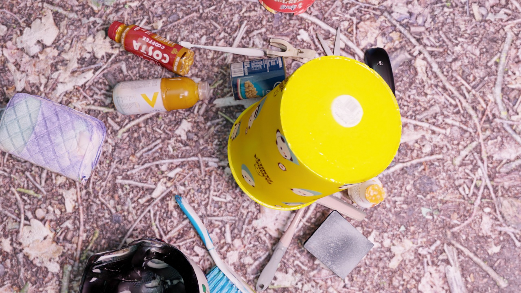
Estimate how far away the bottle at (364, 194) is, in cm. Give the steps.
Endpoints: (351, 200), (383, 187)
Actual span ≈ 6.6 cm
Apparent span = sqrt((383 - 351)^2 + (200 - 187)^2) = 35 px
Focal length ≈ 370 px
Depth = focal length * actual span / apparent span = 370 * 6.6 / 35 = 69.8 cm
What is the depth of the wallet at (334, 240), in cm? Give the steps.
Endpoints: (318, 227), (358, 262)
Actual span ≈ 10.8 cm
Apparent span = sqrt((358 - 318)^2 + (262 - 227)^2) = 53 px
Depth = focal length * actual span / apparent span = 370 * 10.8 / 53 = 75.4 cm
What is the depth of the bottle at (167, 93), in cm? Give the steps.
Endpoints: (113, 99), (210, 91)
Actual span ≈ 19.8 cm
Apparent span = sqrt((210 - 113)^2 + (99 - 91)^2) = 97 px
Depth = focal length * actual span / apparent span = 370 * 19.8 / 97 = 75.5 cm
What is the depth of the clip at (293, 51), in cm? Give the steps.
Endpoints: (269, 44), (316, 52)
Actual span ≈ 9.7 cm
Apparent span = sqrt((316 - 269)^2 + (52 - 44)^2) = 48 px
Depth = focal length * actual span / apparent span = 370 * 9.7 / 48 = 74.8 cm
